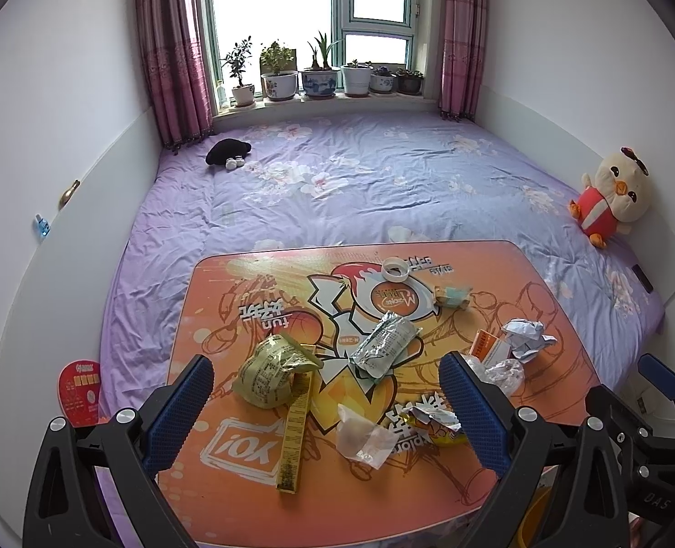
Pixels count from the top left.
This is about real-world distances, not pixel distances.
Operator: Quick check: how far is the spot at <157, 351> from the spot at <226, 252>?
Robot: 35.2 cm
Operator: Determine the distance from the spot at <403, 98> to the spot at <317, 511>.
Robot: 204.4 cm
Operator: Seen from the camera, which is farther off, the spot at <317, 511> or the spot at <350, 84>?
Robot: the spot at <350, 84>
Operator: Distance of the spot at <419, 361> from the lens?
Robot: 29.2 cm
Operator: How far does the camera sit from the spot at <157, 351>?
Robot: 53.2 cm
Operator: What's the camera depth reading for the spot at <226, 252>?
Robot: 77.0 cm
